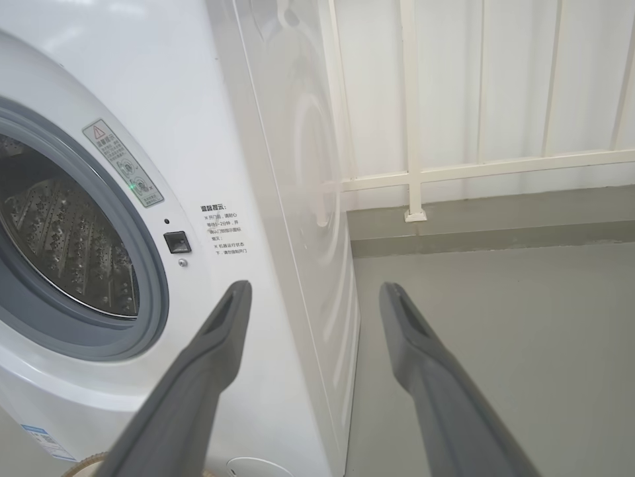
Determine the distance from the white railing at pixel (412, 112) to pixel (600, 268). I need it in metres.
0.681 metres
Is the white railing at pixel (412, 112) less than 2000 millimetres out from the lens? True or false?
true
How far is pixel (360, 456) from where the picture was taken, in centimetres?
53.4 centimetres
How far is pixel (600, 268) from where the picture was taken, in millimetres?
882 millimetres
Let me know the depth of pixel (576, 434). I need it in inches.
20.1 inches
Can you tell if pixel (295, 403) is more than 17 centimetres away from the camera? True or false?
true
